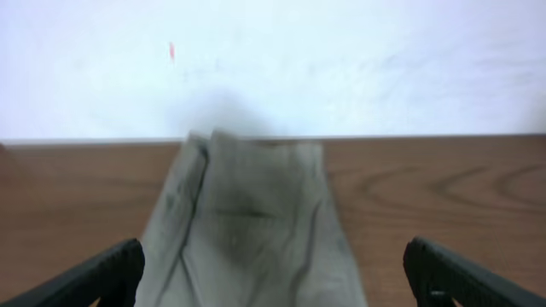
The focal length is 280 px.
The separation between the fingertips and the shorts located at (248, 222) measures 10 in.
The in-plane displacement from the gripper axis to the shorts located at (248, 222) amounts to 1 in to the left and 6 in down.
